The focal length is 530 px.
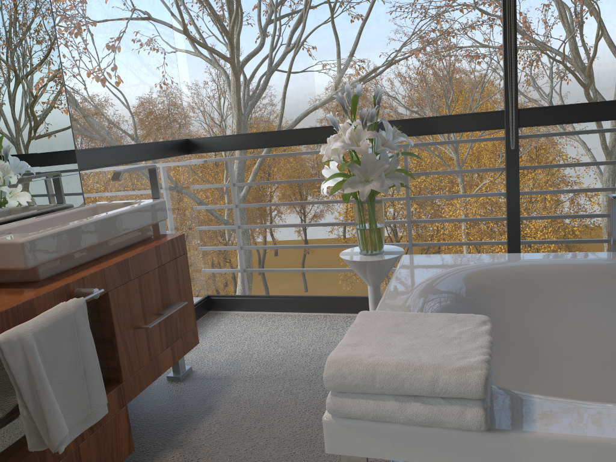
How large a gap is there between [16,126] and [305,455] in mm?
1562

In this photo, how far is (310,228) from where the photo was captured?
17.0 feet

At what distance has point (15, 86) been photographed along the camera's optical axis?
195 centimetres

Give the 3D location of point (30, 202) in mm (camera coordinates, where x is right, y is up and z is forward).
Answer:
(-1052, 88, 2022)

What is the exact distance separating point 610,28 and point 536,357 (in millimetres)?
3084

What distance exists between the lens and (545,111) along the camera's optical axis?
2591mm

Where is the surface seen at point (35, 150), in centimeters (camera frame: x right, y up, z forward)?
(-104, 29, 203)

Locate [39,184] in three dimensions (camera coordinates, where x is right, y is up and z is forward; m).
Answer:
(-1.04, 0.16, 2.07)

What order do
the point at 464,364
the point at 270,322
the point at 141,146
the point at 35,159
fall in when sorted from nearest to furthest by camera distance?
the point at 464,364 → the point at 35,159 → the point at 141,146 → the point at 270,322

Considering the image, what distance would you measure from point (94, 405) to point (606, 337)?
1.73 meters

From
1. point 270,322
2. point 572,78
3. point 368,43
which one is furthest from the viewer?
point 368,43

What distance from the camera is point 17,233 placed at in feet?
5.96

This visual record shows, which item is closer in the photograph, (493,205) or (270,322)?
(270,322)

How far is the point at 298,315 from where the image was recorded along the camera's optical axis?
10.3ft

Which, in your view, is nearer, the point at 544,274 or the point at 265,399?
the point at 544,274

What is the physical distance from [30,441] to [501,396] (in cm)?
114

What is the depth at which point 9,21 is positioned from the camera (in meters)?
1.94

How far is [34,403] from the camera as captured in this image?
1.32 metres

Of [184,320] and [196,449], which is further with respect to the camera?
[184,320]

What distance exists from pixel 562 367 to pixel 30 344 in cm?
172

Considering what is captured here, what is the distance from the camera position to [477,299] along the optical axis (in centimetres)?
197

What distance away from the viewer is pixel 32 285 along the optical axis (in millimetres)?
1570

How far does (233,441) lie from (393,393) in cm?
110
